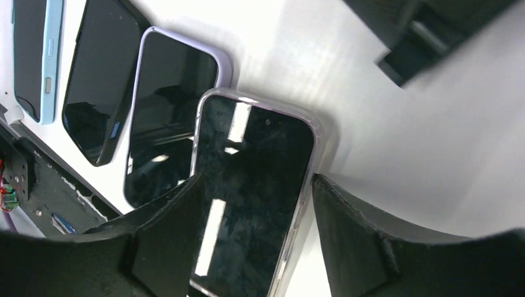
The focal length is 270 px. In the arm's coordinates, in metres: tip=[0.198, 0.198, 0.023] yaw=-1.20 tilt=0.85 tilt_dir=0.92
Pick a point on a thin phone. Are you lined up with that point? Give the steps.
Thin phone: pixel (254, 154)
Spot straight below the gripper: (259, 178)
Gap right in the picture ≈ -0.003 m
Gap up in the picture ≈ 0.013 m
Picture right, in the arm's axes = (cos(yaw), sin(yaw)) = (cos(-1.20), sin(-1.20)) = (0.362, -0.932)
Picture up, in the arm's axes = (-sin(yaw), cos(yaw)) = (0.932, 0.362)
Move = gap right × picture right + gap up × picture up = -0.003 × (0.362, -0.932) + 0.013 × (0.932, 0.362) = (0.011, 0.008) m
Target = tip + move = (0.198, 0.198) + (0.011, 0.008) = (0.209, 0.206) m
Length of the move = √(0.011² + 0.008²) = 0.014 m
Lined up (within 0.02 m)? 0.014 < 0.02, so yes
